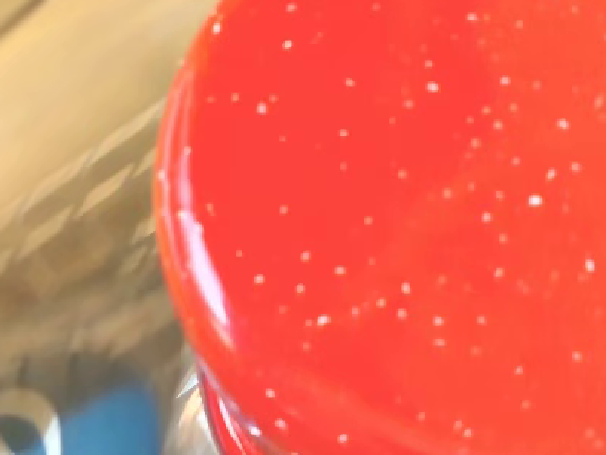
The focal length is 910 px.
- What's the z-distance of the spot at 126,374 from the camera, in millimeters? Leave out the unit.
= 438
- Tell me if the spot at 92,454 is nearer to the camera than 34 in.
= yes
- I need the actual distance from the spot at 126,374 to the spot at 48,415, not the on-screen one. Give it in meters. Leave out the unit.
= 0.042
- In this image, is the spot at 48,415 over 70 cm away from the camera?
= no
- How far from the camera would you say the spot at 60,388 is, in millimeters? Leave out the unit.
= 443
